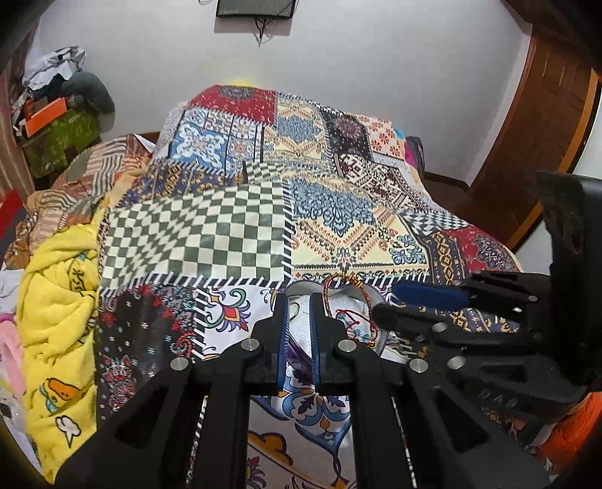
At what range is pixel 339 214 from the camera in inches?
10.77

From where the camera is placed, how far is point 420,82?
3.665ft

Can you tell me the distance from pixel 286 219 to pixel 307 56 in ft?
4.14

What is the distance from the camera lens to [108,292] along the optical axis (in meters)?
0.19

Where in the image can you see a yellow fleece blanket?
(57, 301)

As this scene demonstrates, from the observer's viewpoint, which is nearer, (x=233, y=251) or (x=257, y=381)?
(x=257, y=381)

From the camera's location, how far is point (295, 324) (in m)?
0.18

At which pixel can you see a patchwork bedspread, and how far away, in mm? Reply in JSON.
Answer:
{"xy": [240, 233], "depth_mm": 232}

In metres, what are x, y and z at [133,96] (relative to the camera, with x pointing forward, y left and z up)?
(0.917, 1.037, 0.895)

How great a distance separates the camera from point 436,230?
308 millimetres

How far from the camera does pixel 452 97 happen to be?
1185mm

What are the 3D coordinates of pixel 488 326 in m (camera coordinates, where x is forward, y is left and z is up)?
(0.213, -0.242, -0.110)

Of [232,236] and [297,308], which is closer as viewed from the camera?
[297,308]

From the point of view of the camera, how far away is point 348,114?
705mm

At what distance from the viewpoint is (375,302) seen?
204 millimetres

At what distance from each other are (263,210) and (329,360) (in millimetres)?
197

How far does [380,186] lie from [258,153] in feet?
1.00

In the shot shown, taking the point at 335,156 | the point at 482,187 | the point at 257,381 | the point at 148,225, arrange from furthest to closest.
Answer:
the point at 482,187, the point at 335,156, the point at 148,225, the point at 257,381

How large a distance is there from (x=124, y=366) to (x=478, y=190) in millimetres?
2433
